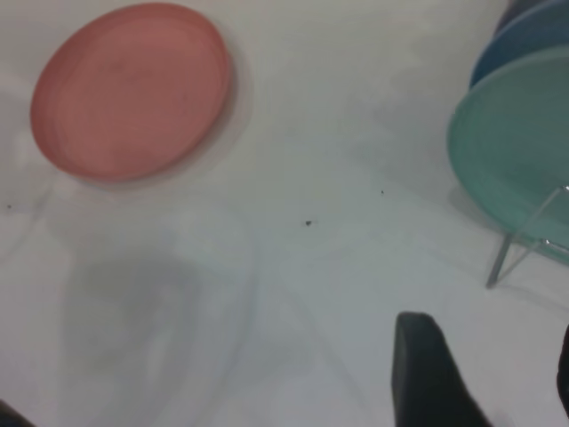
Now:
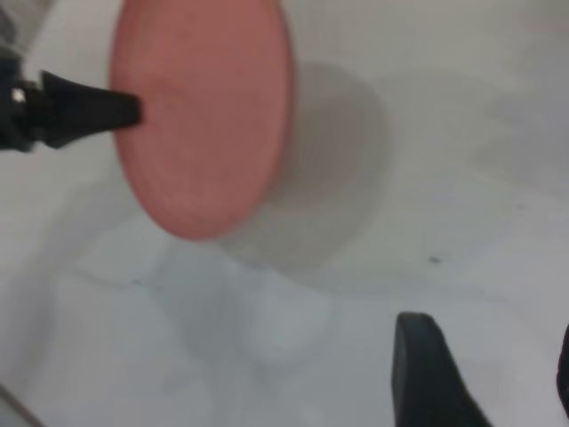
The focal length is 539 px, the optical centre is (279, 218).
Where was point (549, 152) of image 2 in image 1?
[408, 164]
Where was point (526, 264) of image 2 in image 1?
[377, 245]
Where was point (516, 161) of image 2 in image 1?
[382, 166]
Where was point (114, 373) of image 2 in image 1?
out of view
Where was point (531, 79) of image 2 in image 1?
[404, 106]
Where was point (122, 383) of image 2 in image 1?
out of view
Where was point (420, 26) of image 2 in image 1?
[328, 42]
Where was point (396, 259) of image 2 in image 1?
[278, 227]
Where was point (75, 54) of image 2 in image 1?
out of view
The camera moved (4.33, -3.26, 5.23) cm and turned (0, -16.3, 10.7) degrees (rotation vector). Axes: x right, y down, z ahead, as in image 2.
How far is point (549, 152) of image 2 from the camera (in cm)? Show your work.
In image 1: (408, 164)
Lens distortion: small
Corrected for the turn = (408, 164) rotated by (0, 16.3, -10.7) degrees = (572, 117)
Parallax in y = 117 - 152 = -35 px
Pixels from centre = 117 - 218 = -101 px
Depth = (focal length * move down - pixels from centre * move ahead) / parallax = (539 * (-3.26) - (-101) * 5.23) / (-35) = (-1757.14 - (-528.23)) / (-35) = -1228.91 / (-35) = 35.1 cm
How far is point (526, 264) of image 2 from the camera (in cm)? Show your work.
In image 1: (377, 245)
Lens distortion: small
Corrected for the turn = (377, 245) rotated by (0, 16.3, -10.7) degrees = (552, 212)
Parallax in y = 212 - 264 = -52 px
Pixels from centre = 212 - 218 = -6 px
Depth = (focal length * move down - pixels from centre * move ahead) / parallax = (539 * (-3.26) - (-6) * 5.23) / (-52) = (-1757.14 - (-31.38)) / (-52) = -1725.76 / (-52) = 33.2 cm
